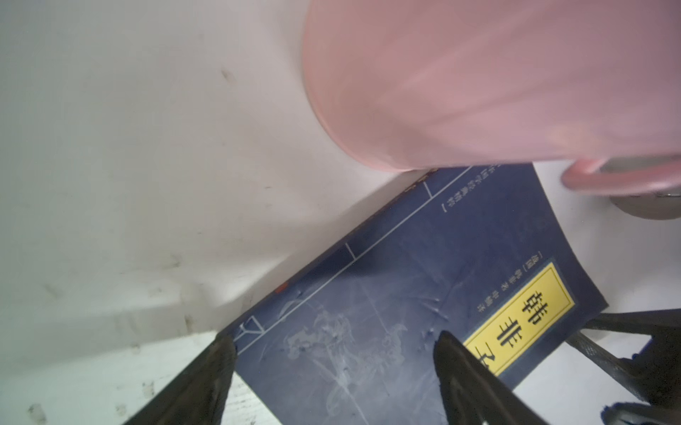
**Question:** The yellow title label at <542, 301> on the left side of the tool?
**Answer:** no

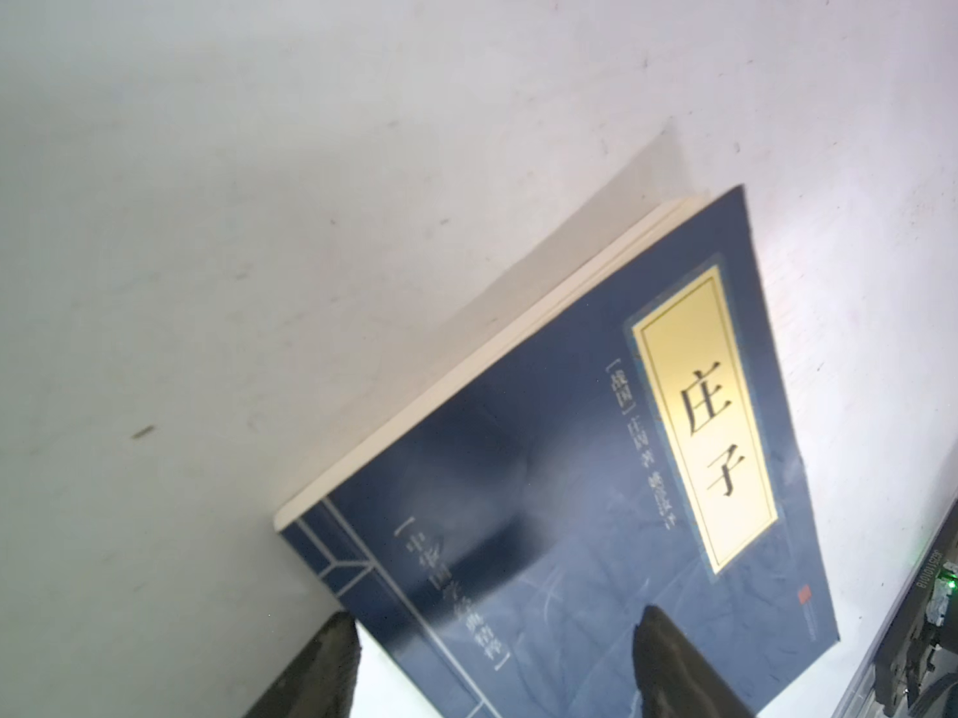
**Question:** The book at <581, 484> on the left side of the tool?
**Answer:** no

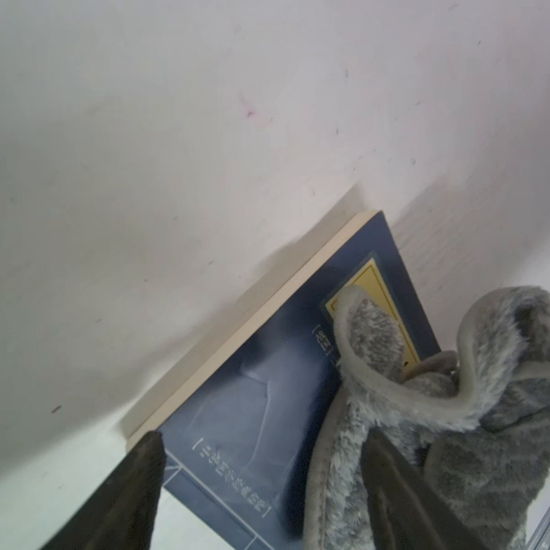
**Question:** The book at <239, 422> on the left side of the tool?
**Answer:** yes

